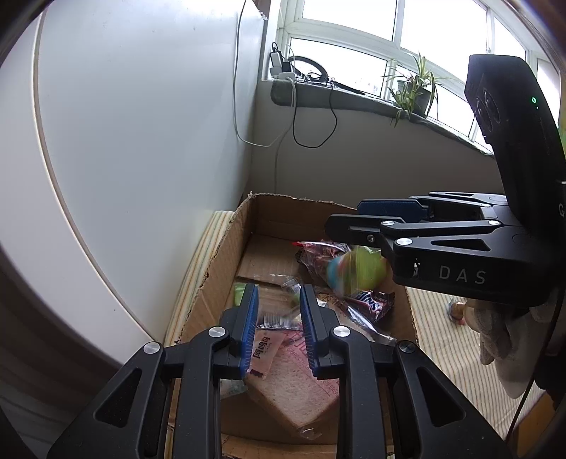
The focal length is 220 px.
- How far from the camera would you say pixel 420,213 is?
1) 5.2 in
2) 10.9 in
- 1) 5.2 in
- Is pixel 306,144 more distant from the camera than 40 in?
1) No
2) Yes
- 1) No
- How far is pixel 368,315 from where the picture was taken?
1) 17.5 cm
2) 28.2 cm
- 1) 17.5 cm
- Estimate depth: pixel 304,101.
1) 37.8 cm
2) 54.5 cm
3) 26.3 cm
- 2) 54.5 cm
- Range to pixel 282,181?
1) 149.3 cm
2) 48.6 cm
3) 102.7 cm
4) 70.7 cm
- 4) 70.7 cm
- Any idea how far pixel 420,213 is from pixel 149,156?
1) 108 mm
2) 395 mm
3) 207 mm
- 3) 207 mm
